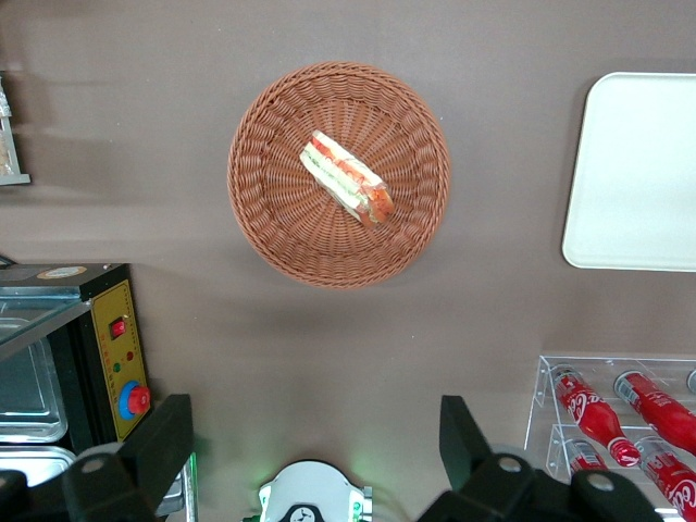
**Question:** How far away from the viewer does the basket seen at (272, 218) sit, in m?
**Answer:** 0.609 m

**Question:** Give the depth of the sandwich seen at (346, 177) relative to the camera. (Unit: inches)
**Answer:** 19.7 in

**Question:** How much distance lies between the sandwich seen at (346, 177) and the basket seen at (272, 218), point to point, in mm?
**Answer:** 156 mm

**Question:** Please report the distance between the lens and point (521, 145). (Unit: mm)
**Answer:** 579 mm

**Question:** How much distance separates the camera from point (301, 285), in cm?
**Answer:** 65.1 cm

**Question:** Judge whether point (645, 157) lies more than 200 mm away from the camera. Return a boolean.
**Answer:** true

